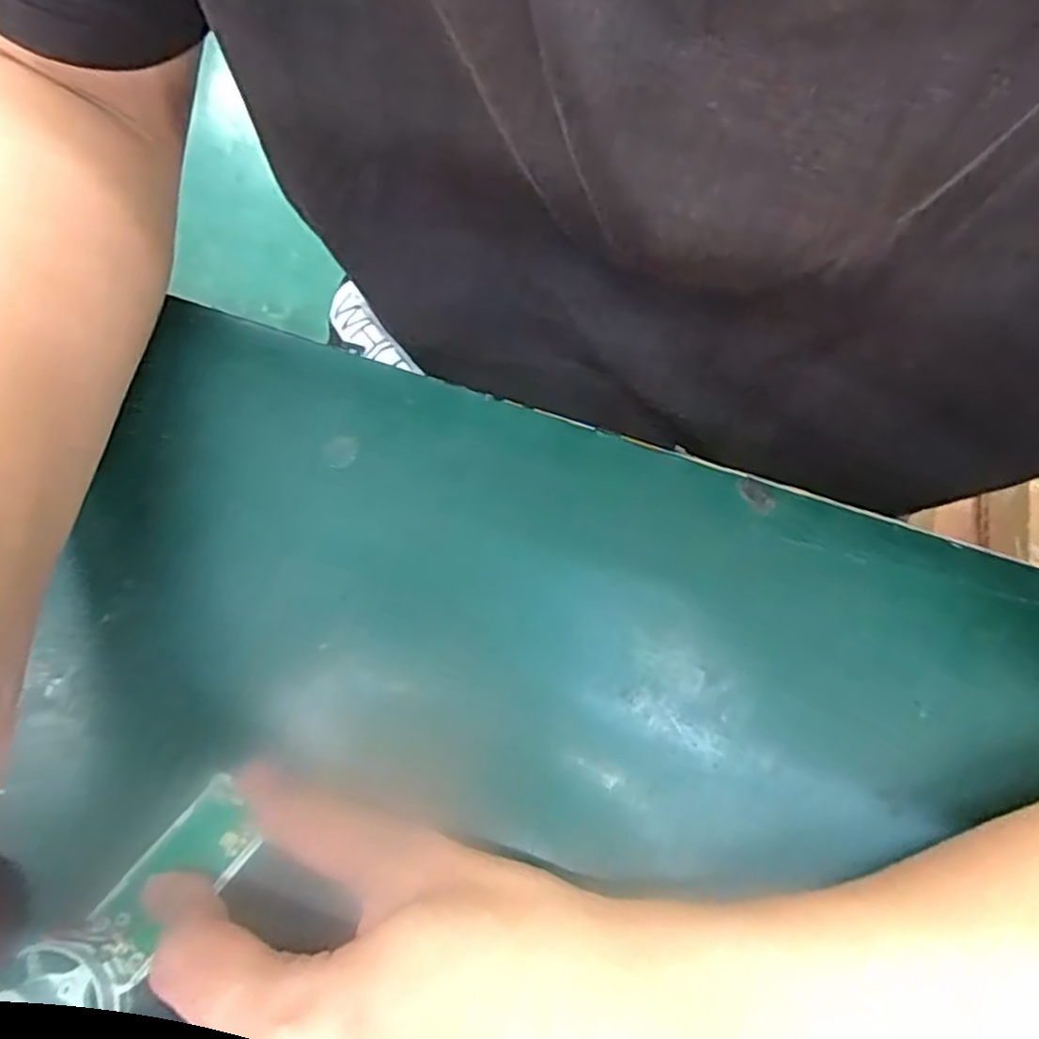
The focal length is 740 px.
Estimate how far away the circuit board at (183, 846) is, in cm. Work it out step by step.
Edge pixels: (244, 803), (105, 958)
Actual span ≈ 6.1 cm
Span in the image = √((244 − 105)² + (958 − 803)²) = 208 px
Depth = focal length × actual span / span in the image = 740 × 6.1 / 208 = 21.7 cm
